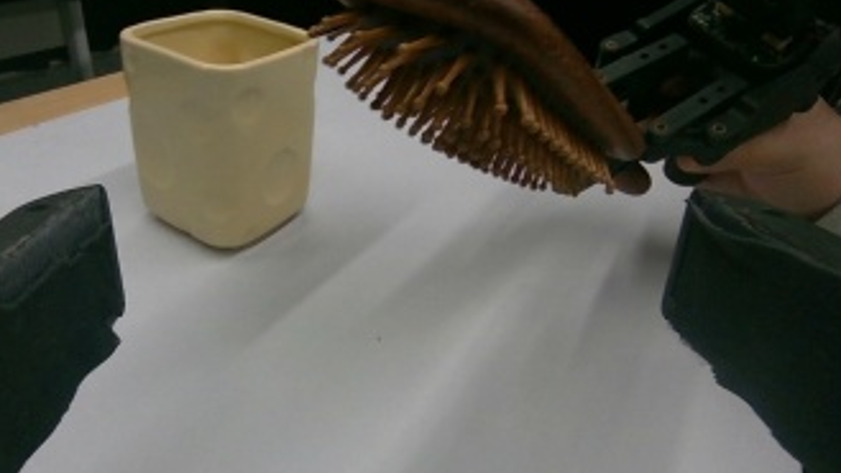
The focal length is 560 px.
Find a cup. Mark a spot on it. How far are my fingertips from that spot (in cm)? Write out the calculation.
Where the fingertips would meet: at (402, 237), depth ≈ 11.2 cm
Cup: at (221, 124), depth ≈ 26.4 cm
Ahead = object depth - fingertip depth = 26.4 - 11.2 = 15.2 cm
Right of the fingertips ≈ -7.3 cm
Down from the fingertips ≈ -5.1 cm
Distance = √(ahead² + right² + down²) = √(15.2² + (-7.3)² + (-5.1)²) = 17.6 cm
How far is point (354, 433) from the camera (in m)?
0.23
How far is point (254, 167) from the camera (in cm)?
28.8
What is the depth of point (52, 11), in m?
1.61
